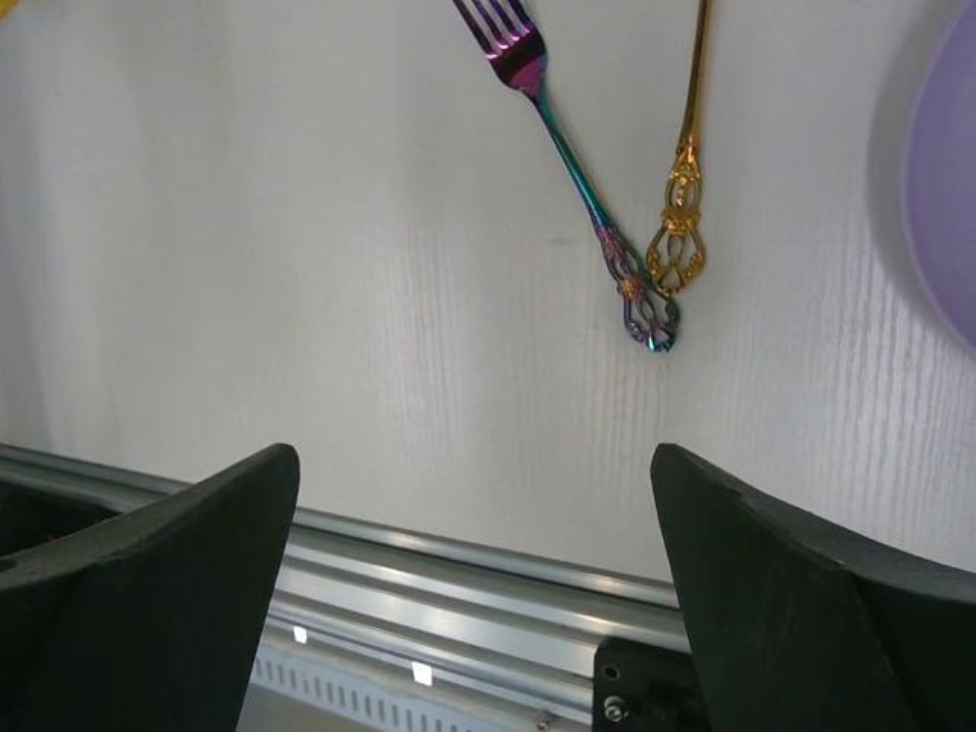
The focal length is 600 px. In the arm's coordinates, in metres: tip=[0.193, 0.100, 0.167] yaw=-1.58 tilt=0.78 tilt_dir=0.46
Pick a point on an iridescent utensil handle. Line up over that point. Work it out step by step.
Iridescent utensil handle: pixel (651, 316)
Going straight down, the gripper lands at: (609, 355)
Gap right in the image ≈ 0.020 m
Gap up in the image ≈ 0.020 m
Image right, in the arm's axes = (cos(yaw), sin(yaw)) = (cos(-1.58), sin(-1.58)) = (-0.009, -1.000)
Image up, in the arm's axes = (-sin(yaw), cos(yaw)) = (1.000, -0.009)
Move = gap right × image right + gap up × image up = 0.020 × (-0.009, -1.000) + 0.020 × (1.000, -0.009) = (0.020, -0.020) m
Goal = tip + move = (0.193, 0.100) + (0.020, -0.020) = (0.213, 0.080) m
Length of the move = √(0.020² + (-0.020)²) = 0.028 m
Already lined up (within 0.02 m)? 0.028 ≥ 0.02, so no
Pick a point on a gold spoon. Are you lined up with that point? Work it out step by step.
Gold spoon: pixel (676, 250)
Going straight down, the gripper lands at: (609, 355)
Gap right in the image ≈ 0.029 m
Gap up in the image ≈ 0.050 m
Image right, in the arm's axes = (cos(yaw), sin(yaw)) = (cos(-1.58), sin(-1.58)) = (-0.009, -1.000)
Image up, in the arm's axes = (-sin(yaw), cos(yaw)) = (1.000, -0.009)
Move = gap right × image right + gap up × image up = 0.029 × (-0.009, -1.000) + 0.050 × (1.000, -0.009) = (0.050, -0.029) m
Goal = tip + move = (0.193, 0.100) + (0.050, -0.029) = (0.243, 0.071) m
Length of the move = √(0.050² + (-0.029)²) = 0.058 m
Lined up (within 0.02 m)? 0.058 ≥ 0.02, so no
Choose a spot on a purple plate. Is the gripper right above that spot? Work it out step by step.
Purple plate: pixel (940, 151)
Going straight down, the gripper lands at: (609, 355)
Gap right in the image ≈ 0.122 m
Gap up in the image ≈ 0.088 m
Image right, in the arm's axes = (cos(yaw), sin(yaw)) = (cos(-1.58), sin(-1.58)) = (-0.009, -1.000)
Image up, in the arm's axes = (-sin(yaw), cos(yaw)) = (1.000, -0.009)
Move = gap right × image right + gap up × image up = 0.122 × (-0.009, -1.000) + 0.088 × (1.000, -0.009) = (0.087, -0.123) m
Goal = tip + move = (0.193, 0.100) + (0.087, -0.123) = (0.280, -0.023) m
Length of the move = √(0.087² + (-0.123)²) = 0.151 m
Lined up (within 0.02 m)? 0.151 ≥ 0.02, so no
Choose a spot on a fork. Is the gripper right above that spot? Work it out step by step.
Fork: pixel (507, 34)
Going straight down, the gripper lands at: (609, 355)
Gap right in the image ≈ -0.051 m
Gap up in the image ≈ 0.148 m
Image right, in the arm's axes = (cos(yaw), sin(yaw)) = (cos(-1.58), sin(-1.58)) = (-0.009, -1.000)
Image up, in the arm's axes = (-sin(yaw), cos(yaw)) = (1.000, -0.009)
Move = gap right × image right + gap up × image up = -0.051 × (-0.009, -1.000) + 0.148 × (1.000, -0.009) = (0.148, 0.050) m
Goal = tip + move = (0.193, 0.100) + (0.148, 0.050) = (0.341, 0.150) m
Length of the move = √(0.148² + 0.050²) = 0.156 m
Lined up (within 0.02 m)? 0.156 ≥ 0.02, so no
